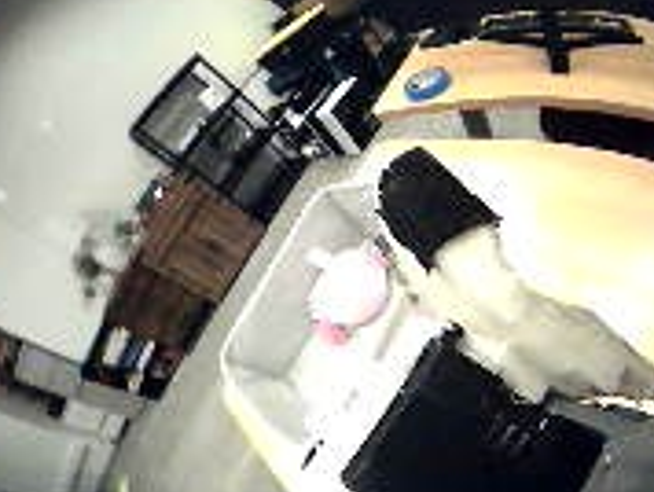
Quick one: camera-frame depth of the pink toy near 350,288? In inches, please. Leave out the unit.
16.1
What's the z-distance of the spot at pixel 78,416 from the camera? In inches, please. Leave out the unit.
73.0
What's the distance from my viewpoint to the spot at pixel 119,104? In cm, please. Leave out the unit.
183.7
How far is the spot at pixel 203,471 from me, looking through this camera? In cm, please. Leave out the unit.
131.6
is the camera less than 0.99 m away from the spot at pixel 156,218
No.
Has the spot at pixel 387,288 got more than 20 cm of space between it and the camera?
Yes.
